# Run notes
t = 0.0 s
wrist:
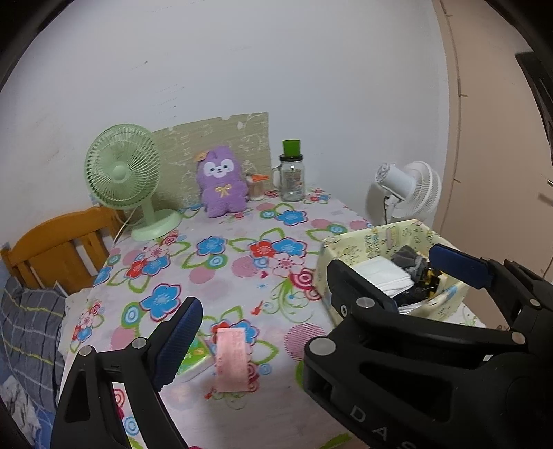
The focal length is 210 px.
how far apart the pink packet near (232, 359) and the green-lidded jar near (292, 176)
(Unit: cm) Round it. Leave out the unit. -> 52
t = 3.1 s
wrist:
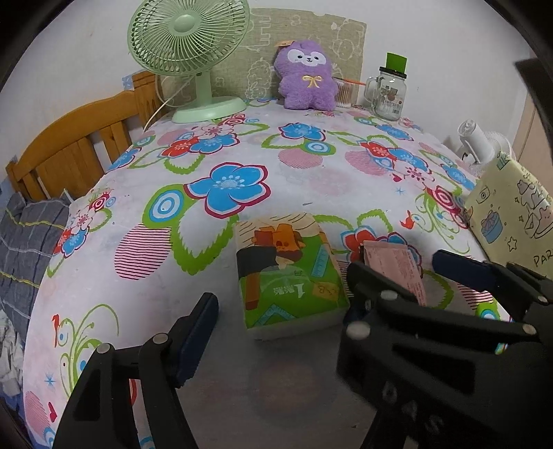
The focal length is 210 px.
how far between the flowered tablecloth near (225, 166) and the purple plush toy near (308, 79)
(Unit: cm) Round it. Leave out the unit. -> 32
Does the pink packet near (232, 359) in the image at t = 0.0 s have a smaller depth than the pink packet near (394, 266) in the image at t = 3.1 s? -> No
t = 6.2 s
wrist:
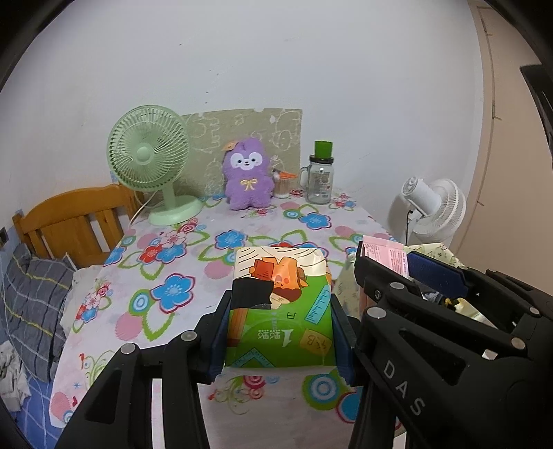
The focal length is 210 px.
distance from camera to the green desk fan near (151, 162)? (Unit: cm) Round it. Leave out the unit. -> 39
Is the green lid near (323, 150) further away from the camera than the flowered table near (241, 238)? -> Yes
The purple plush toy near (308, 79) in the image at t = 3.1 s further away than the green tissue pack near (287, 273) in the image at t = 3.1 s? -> Yes
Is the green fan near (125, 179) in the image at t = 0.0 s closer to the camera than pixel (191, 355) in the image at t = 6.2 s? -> No
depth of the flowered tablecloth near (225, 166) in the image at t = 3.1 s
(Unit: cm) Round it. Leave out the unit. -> 23
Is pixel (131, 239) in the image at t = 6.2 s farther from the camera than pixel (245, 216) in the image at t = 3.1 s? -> Yes
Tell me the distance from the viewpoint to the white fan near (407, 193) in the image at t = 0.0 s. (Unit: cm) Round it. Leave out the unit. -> 72
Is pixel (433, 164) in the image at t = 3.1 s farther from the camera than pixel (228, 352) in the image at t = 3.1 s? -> Yes
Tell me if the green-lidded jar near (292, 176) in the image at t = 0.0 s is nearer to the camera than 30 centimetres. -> No
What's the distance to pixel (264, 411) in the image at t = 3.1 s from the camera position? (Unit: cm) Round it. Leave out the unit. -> 8
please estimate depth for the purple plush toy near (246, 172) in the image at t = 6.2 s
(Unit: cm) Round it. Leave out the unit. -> 57
